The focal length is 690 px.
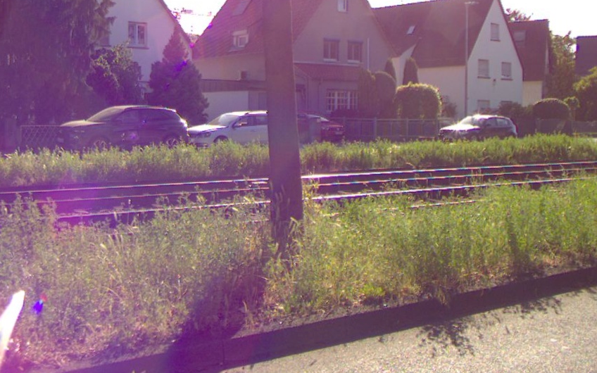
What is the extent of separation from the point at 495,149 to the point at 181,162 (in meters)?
11.2

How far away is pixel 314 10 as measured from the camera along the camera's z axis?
4048 centimetres

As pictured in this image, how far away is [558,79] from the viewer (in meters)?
66.3

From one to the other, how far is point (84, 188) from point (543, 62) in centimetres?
6694

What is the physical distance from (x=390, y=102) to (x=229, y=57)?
10.5 m

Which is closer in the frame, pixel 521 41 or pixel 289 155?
pixel 289 155

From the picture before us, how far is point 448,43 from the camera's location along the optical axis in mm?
51254

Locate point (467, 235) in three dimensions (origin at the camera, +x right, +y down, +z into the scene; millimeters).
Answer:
(1493, 403, 6886)

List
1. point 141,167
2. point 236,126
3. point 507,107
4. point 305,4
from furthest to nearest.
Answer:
1. point 507,107
2. point 305,4
3. point 236,126
4. point 141,167

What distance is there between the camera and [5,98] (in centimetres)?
2491

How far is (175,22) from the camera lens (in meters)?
30.3

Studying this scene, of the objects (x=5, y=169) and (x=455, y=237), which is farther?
(x=5, y=169)

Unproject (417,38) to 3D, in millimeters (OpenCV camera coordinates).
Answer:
(8588, -10581, 53194)

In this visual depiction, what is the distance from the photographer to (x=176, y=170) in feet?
47.8

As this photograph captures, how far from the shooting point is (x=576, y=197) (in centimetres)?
919

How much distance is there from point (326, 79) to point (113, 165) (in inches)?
1052

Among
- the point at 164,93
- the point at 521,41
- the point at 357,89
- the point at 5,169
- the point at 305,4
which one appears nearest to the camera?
the point at 5,169

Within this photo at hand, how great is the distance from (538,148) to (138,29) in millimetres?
20751

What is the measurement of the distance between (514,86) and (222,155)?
44.6m

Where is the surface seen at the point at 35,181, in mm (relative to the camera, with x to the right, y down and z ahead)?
(-4831, -40, 12262)

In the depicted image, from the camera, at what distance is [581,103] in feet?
190

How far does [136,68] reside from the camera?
1301 inches

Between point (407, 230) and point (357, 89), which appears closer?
point (407, 230)
